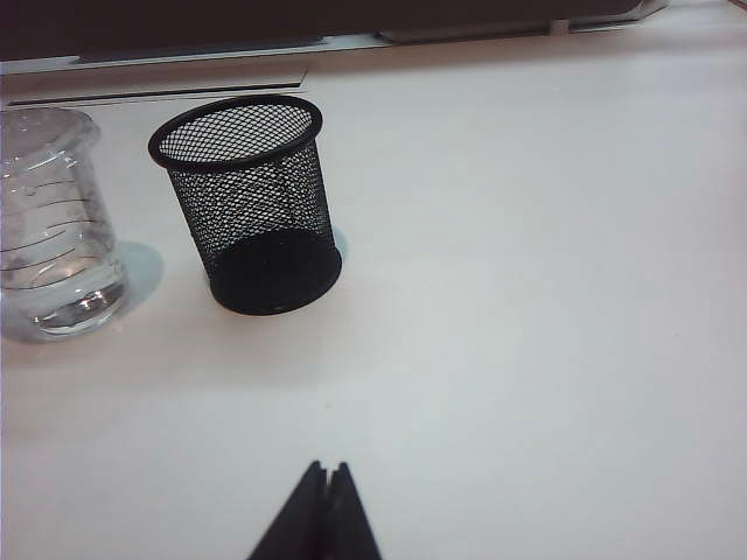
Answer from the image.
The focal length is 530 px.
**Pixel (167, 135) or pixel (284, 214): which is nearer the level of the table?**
Pixel (284, 214)

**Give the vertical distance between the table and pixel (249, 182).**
0.08 metres

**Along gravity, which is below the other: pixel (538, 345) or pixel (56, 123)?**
Pixel (538, 345)

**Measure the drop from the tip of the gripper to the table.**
0.12 metres

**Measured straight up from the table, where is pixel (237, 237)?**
0.05 metres

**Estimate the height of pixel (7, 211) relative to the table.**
0.09 metres

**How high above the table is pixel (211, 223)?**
0.06 metres

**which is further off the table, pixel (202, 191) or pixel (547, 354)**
Pixel (202, 191)

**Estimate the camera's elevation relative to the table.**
0.20 metres

